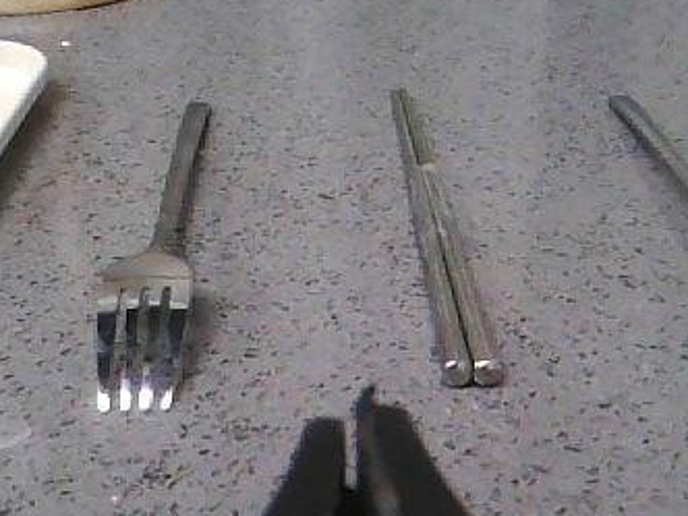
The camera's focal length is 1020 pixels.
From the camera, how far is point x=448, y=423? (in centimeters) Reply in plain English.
Point x=448, y=423 lies at roughly 23.7 cm from the camera.
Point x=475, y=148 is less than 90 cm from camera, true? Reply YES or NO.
YES
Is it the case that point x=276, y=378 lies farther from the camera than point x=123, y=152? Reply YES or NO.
NO
